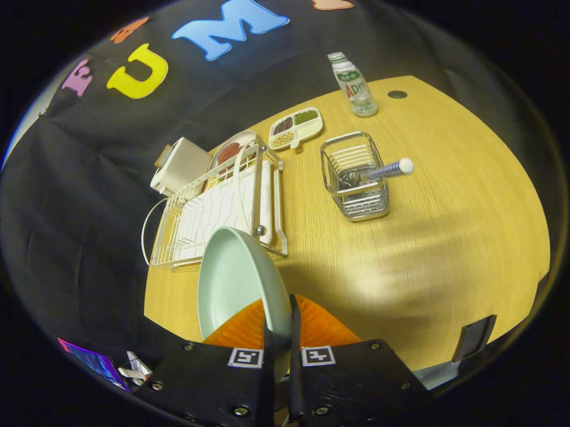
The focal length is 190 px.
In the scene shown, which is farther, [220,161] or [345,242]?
[220,161]

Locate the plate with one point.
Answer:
[234,279]

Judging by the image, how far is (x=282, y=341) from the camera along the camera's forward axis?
3.44 inches

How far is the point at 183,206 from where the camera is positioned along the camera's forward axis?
1.974ft

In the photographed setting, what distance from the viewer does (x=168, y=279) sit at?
0.522 meters

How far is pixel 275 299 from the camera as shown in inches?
4.14

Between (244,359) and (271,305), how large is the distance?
4.5cm

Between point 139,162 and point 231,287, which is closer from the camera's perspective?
point 231,287

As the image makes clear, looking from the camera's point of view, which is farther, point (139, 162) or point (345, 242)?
point (139, 162)

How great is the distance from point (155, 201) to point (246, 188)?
846 millimetres

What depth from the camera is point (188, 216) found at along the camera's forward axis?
1.830ft

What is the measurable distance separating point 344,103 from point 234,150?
1.245ft

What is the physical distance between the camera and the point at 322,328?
8.7 cm

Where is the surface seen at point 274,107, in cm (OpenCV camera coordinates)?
(-4.0, -48.3, 65.9)

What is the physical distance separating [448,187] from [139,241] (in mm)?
1240

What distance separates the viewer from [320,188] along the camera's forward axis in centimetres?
35.6

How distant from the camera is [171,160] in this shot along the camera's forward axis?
51.2 centimetres

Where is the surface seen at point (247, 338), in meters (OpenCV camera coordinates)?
(-0.019, 0.073, 0.079)

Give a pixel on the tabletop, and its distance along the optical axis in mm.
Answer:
(433, 237), 204 mm
